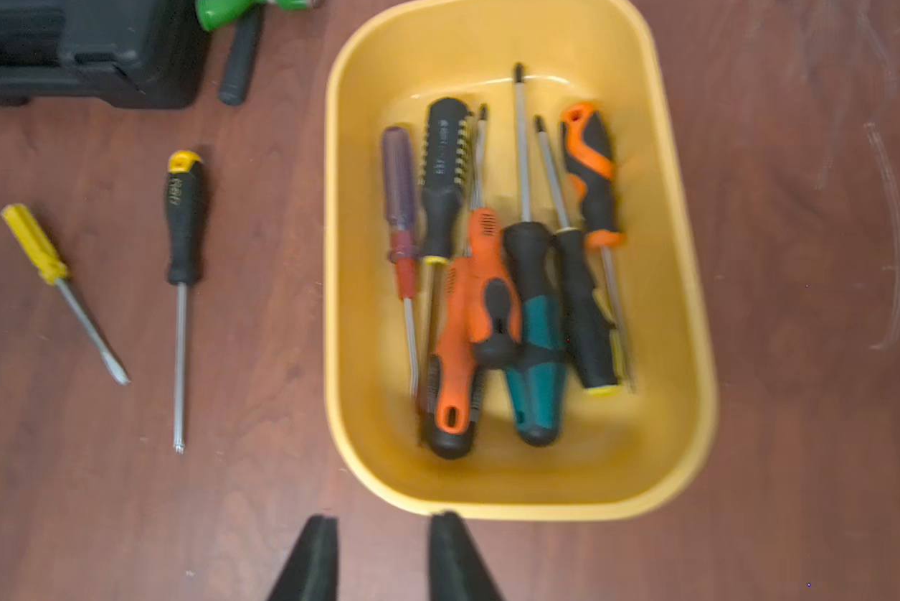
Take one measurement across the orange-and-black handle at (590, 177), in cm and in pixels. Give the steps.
True size: about 7.3 cm
Endpoints: (581, 103), (599, 238)
Size in pixels = sqrt((599 - 581)^2 + (238 - 103)^2) = 136 px
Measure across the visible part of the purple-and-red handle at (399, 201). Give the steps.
True size: about 10.1 cm
Endpoints: (395, 126), (406, 297)
Size in pixels = sqrt((406 - 395)^2 + (297 - 126)^2) = 171 px
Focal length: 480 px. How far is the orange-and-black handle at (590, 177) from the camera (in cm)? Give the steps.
Depth = focal length * true size / size in pixels = 480 * 7.3 / 136 = 25.8 cm
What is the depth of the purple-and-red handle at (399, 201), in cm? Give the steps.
Depth = focal length * true size / size in pixels = 480 * 10.1 / 171 = 28.4 cm
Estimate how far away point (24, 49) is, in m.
0.377
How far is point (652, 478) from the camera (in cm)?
19.9
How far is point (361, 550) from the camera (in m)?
0.271
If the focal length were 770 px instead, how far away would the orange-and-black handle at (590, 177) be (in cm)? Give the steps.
Depth = focal length * true size / size in pixels = 770 * 7.3 / 136 = 41.3 cm
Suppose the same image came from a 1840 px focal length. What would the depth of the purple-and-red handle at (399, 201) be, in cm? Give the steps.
Depth = focal length * true size / size in pixels = 1840 * 10.1 / 171 = 108.7 cm
